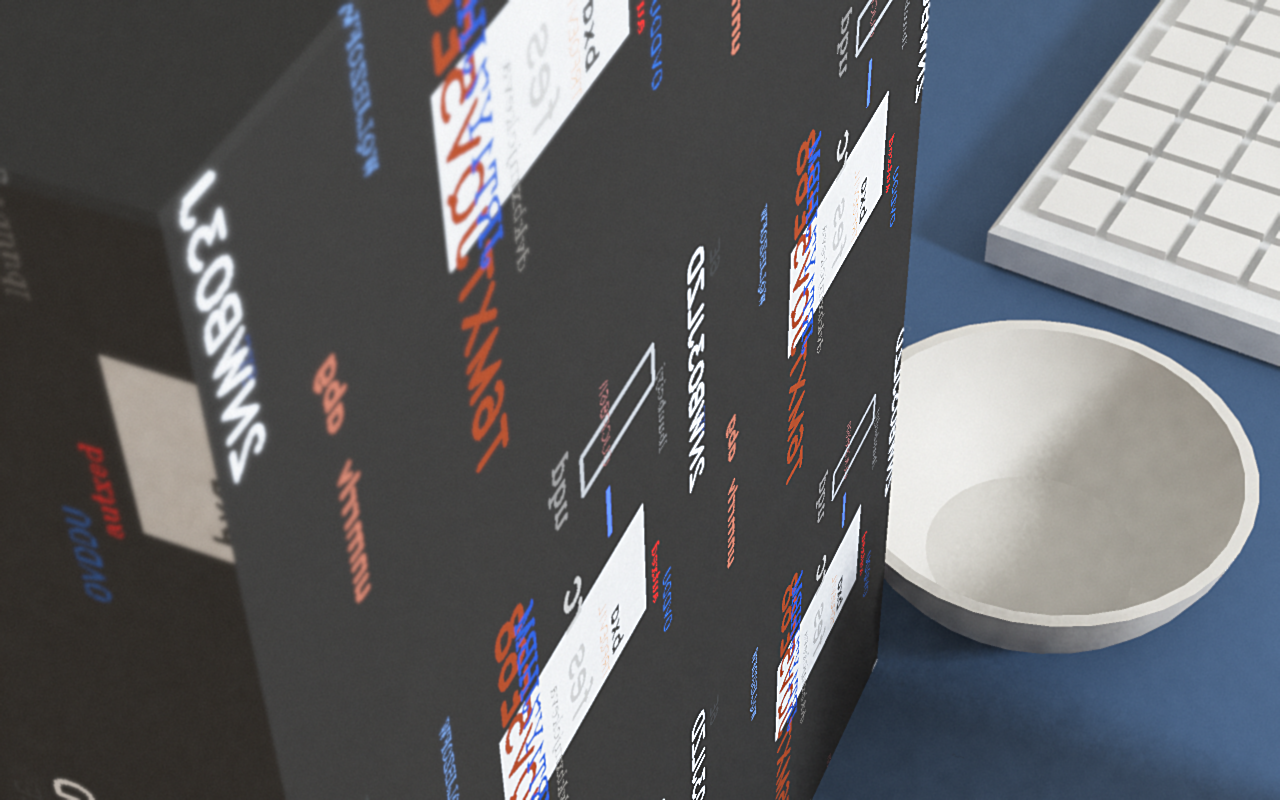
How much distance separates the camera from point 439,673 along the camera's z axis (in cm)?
26.4

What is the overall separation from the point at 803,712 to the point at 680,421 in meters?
0.148

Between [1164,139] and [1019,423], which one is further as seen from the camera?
[1164,139]

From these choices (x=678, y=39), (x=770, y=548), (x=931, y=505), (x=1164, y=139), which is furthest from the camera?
(x=1164, y=139)

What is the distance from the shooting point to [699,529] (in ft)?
1.148

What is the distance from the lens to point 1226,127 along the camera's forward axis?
0.626 m

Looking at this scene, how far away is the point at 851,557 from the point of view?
460 millimetres

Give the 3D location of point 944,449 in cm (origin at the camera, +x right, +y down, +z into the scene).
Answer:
(7.2, 1.2, 55.0)

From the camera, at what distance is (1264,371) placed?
58.2 cm

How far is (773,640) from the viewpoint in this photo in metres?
0.416

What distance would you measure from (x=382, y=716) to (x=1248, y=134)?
43.5 cm

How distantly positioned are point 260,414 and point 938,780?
31.6 cm

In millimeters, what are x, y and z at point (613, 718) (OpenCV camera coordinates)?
(-4, 46, 335)

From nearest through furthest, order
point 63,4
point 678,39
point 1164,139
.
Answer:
point 63,4
point 678,39
point 1164,139

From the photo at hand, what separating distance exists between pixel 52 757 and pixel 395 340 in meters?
0.062

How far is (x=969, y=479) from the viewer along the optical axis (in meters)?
0.551

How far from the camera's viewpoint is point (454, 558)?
25.8cm

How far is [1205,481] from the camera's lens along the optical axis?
527mm

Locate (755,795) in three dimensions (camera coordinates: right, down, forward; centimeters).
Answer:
(2.2, 7.5, 43.8)

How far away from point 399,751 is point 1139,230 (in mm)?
379

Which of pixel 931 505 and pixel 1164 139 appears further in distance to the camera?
pixel 1164 139

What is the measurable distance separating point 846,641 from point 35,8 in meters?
0.306
